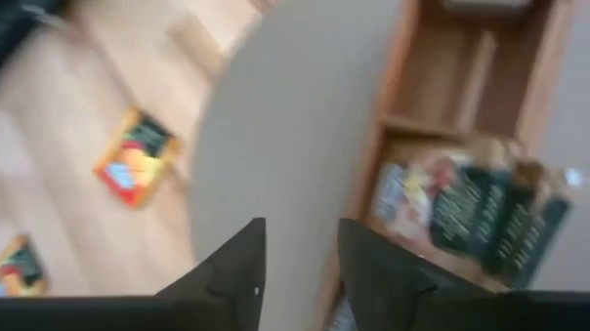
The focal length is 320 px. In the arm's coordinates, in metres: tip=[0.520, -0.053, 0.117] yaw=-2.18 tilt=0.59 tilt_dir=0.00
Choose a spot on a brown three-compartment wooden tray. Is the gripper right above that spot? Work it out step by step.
Brown three-compartment wooden tray: at (469, 78)
Going straight down, the gripper lands at: (350, 222)
Error right in the image ≈ 0.077 m
Error up in the image ≈ 0.090 m
Image right, in the arm's axes = (cos(yaw), sin(yaw)) = (cos(-2.18), sin(-2.18)) = (-0.572, -0.820)
Image up, in the arm's axes = (-sin(yaw), cos(yaw)) = (0.820, -0.572)
Move = error right × image right + error up × image up = 0.077 × (-0.572, -0.820) + 0.090 × (0.820, -0.572) = (0.030, -0.115) m
Goal = tip + move = (0.520, -0.053) + (0.030, -0.115) = (0.550, -0.168) m
Distance to move = √(0.030² + (-0.115)²) = 0.119 m
Lined up (within 0.02 m)? 0.119 ≥ 0.02, so no
